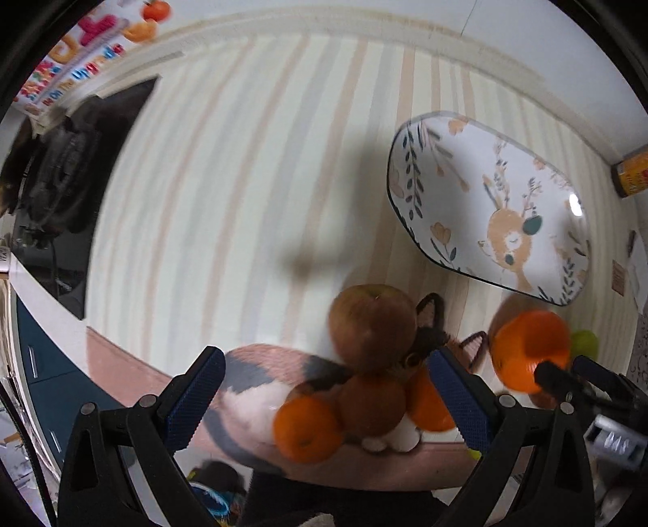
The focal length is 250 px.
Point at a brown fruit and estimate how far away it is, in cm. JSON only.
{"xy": [372, 321], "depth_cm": 15.3}
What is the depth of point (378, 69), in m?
0.216
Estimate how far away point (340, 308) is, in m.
0.169
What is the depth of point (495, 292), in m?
0.201
